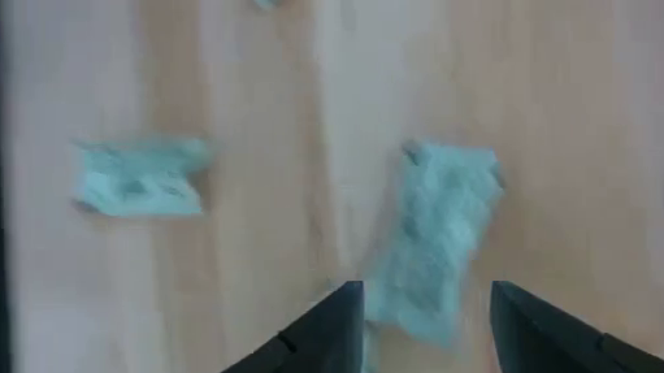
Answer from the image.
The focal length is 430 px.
(1) teleop check: sideways distance from claw to the pale green packet at (134, 183)?
Solution: Looks like 107 millimetres to the left.
(2) how far is the pale green packet at (134, 183) off the gripper line vertically in the hand cam
Solution: Looks like 18 millimetres up.
(3) How far must the jaws travel forward to reach the level of the pale green packet at (134, 183)?
Solution: 55 millimetres or so.
